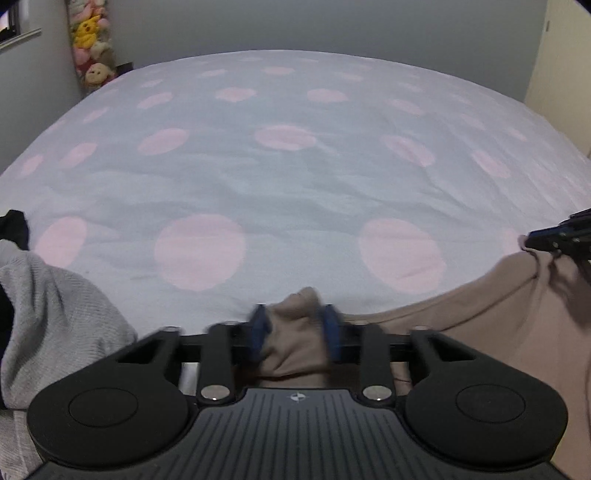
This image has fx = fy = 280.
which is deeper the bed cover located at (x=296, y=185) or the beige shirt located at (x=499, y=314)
bed cover
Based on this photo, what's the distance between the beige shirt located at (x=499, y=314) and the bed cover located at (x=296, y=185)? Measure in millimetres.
191
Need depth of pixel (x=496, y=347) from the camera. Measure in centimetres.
12.9
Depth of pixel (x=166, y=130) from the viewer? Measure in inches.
11.9
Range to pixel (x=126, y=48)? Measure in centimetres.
107.8
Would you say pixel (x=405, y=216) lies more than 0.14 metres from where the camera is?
Yes
